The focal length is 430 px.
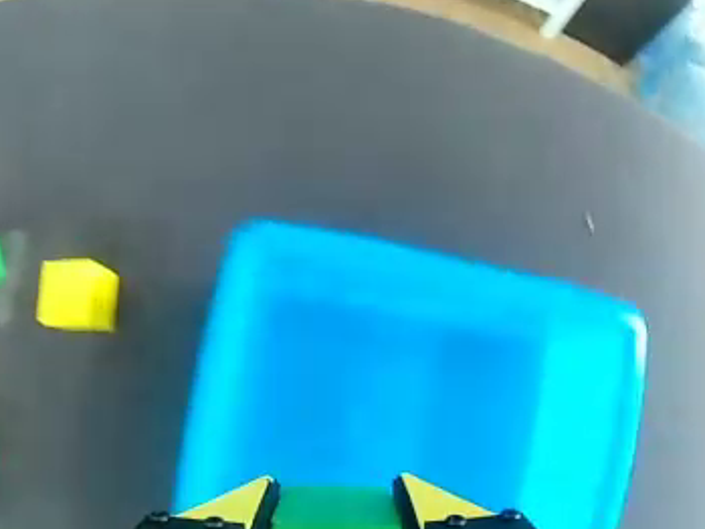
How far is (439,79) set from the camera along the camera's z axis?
0.816 ft

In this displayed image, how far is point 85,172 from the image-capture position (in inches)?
8.40

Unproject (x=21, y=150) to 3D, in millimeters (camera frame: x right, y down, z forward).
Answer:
(-217, -86, 214)

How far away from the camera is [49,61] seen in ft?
0.76

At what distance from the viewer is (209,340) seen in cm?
13.1

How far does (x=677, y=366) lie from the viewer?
8.72 inches

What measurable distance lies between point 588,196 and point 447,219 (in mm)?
102

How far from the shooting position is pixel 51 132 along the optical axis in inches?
8.59

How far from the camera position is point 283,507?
0.304ft

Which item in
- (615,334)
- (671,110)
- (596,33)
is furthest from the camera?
(596,33)

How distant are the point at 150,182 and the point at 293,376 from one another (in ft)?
0.43

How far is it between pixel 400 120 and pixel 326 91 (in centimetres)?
4.6

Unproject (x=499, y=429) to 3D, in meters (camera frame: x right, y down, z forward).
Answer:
(0.075, 0.081, 0.194)

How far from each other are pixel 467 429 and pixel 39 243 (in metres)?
0.26

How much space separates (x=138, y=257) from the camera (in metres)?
0.20

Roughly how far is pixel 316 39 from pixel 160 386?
22.5cm

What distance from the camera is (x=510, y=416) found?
0.20 meters

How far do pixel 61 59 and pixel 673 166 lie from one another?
464mm

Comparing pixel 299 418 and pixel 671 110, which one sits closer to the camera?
pixel 299 418

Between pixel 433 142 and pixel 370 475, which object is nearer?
pixel 370 475

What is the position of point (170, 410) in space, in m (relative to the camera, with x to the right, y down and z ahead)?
(-0.089, 0.069, 0.187)

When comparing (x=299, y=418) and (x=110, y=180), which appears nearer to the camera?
(x=299, y=418)

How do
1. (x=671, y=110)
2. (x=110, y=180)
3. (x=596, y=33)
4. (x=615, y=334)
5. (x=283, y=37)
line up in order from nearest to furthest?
(x=615, y=334) < (x=110, y=180) < (x=283, y=37) < (x=671, y=110) < (x=596, y=33)
